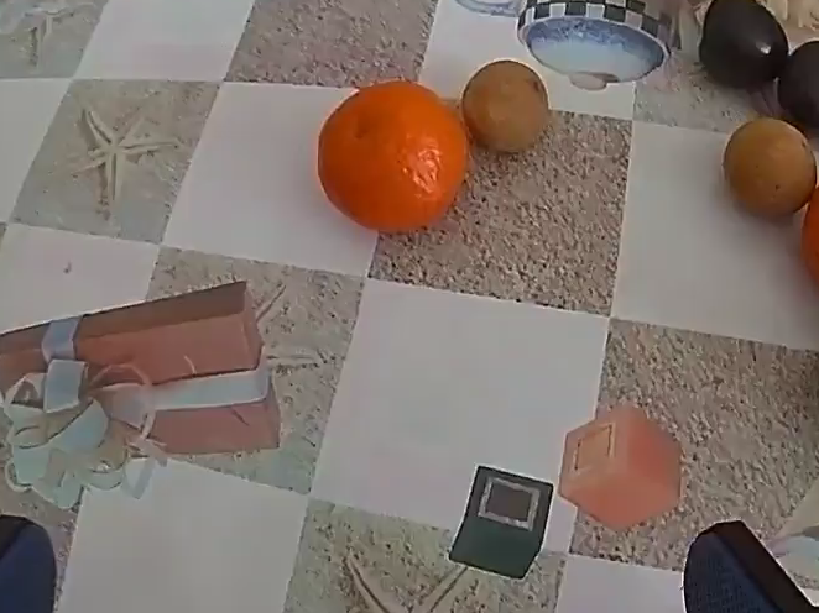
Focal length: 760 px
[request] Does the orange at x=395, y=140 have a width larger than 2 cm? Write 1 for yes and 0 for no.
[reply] 1
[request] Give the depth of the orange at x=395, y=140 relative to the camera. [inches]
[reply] It's about 7.4 in away.
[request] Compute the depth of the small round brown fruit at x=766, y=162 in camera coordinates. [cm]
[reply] 17.4 cm, roughly.
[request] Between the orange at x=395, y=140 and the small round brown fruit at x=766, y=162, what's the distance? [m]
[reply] I get 0.097 m.
